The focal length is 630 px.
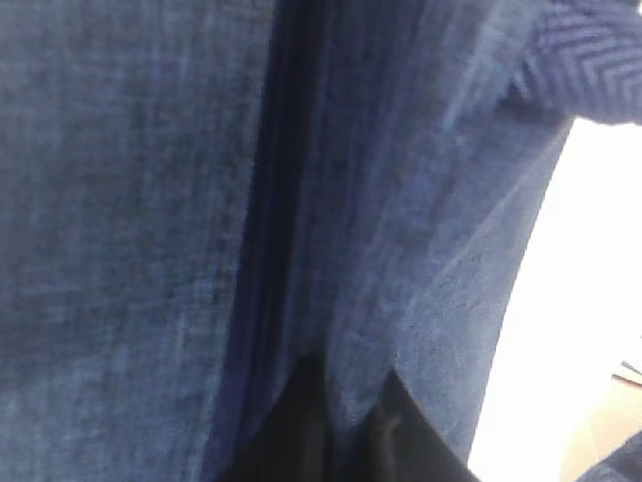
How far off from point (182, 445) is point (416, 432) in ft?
0.169

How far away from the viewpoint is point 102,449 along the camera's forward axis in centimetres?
11.1

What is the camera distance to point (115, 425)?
11.1 centimetres

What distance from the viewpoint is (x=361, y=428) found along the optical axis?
9.4 cm

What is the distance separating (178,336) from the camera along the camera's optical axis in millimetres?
110

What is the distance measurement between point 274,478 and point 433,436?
24 millimetres

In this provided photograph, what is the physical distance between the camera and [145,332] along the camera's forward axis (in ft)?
0.350

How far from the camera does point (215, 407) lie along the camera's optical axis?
4.74 inches

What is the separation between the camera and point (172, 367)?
112 mm

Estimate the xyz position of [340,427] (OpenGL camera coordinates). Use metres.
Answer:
(0.003, -0.029, -0.100)

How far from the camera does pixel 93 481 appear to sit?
113mm

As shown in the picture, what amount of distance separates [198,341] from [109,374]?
15 mm

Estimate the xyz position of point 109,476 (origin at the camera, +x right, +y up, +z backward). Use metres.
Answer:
(-0.037, -0.041, -0.114)

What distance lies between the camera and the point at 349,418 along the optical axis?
99 mm

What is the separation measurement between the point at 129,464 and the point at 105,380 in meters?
0.019

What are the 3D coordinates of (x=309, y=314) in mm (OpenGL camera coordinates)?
(-2, -12, -106)
